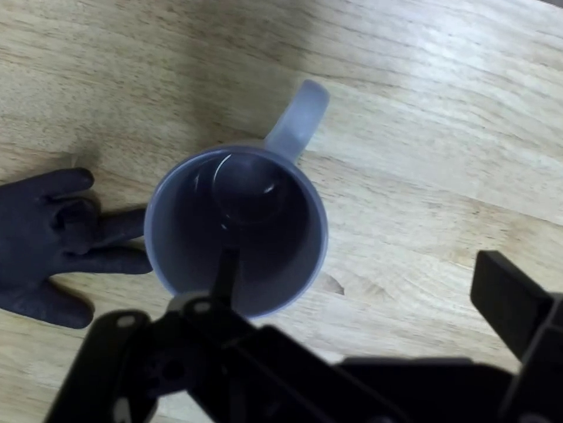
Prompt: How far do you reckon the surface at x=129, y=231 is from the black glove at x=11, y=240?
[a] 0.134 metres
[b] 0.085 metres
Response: b

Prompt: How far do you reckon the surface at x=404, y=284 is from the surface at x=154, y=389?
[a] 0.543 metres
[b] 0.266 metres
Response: b

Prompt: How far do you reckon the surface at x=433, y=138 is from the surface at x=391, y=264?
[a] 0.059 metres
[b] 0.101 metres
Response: b

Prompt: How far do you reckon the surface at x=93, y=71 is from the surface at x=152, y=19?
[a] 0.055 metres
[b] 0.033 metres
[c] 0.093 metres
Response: a

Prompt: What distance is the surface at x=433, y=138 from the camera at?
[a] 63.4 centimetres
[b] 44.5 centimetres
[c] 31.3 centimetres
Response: c

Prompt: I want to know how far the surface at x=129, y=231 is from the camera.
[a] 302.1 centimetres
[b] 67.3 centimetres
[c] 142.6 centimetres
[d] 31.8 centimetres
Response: d

